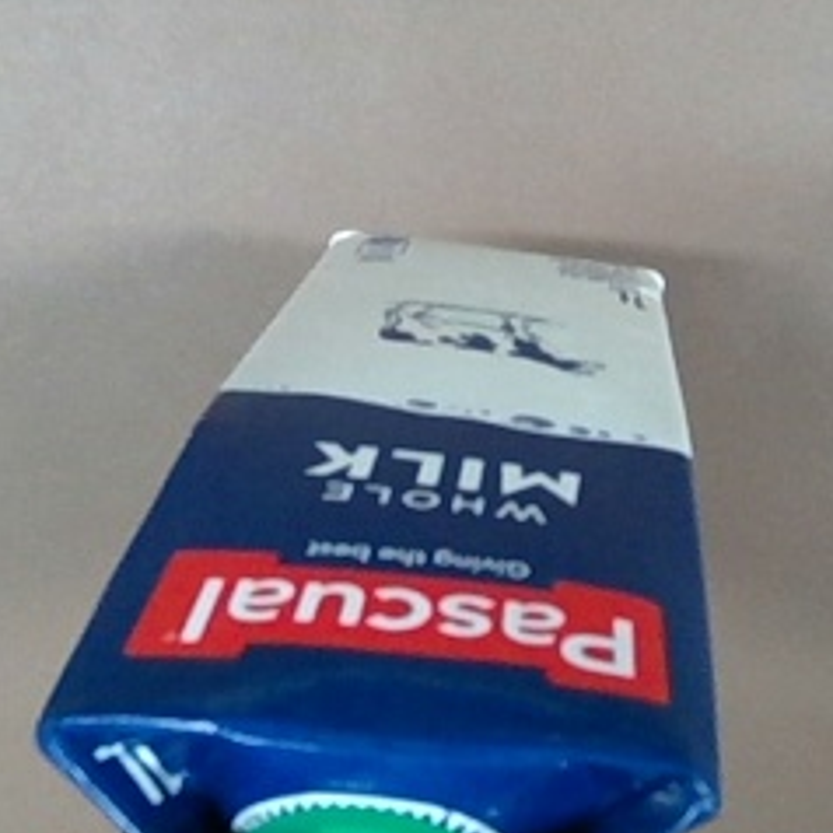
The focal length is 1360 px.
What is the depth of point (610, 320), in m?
0.26
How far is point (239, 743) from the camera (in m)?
0.13
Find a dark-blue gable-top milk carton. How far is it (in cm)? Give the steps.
Location: (386, 694)
Endpoints: (43, 728), (715, 728)
Size in pixels = 715 - 43 = 672 px
Real size: about 6.4 cm
Depth = focal length * real size / size in pixels = 1360 * 6.4 / 672 = 13.0 cm
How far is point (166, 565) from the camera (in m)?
0.15
